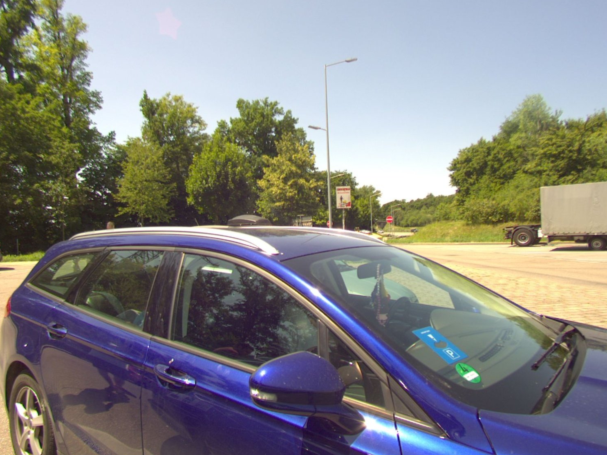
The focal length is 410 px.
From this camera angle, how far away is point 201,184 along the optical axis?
34.0 metres

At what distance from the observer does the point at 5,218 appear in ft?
81.5

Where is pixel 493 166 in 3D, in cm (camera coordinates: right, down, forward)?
(2057, -651, 4660)

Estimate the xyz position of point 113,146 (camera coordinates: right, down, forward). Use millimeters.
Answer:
(-20191, -8401, 41590)

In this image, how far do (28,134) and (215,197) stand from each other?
46.7 feet

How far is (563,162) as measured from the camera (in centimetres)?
3758

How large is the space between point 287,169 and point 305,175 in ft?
4.19

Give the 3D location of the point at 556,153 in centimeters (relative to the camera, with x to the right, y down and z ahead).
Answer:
(2212, -635, 3816)

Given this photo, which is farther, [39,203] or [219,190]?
[219,190]

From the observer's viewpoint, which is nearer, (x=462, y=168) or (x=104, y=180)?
(x=104, y=180)

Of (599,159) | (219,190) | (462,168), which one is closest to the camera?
(219,190)

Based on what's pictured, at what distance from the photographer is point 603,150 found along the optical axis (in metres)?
38.4

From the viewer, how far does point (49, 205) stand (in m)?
26.9

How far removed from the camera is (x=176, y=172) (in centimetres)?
4874

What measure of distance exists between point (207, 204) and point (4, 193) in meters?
15.3

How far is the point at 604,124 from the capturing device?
41164mm

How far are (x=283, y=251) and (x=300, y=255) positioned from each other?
5.6 inches

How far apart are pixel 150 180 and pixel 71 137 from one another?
8492 mm

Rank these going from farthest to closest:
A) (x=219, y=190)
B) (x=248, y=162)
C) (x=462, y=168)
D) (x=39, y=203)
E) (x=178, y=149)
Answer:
(x=248, y=162) > (x=462, y=168) > (x=178, y=149) > (x=219, y=190) > (x=39, y=203)

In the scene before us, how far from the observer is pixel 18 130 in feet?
80.9

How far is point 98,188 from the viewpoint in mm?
36054

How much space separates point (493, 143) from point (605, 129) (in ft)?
36.3
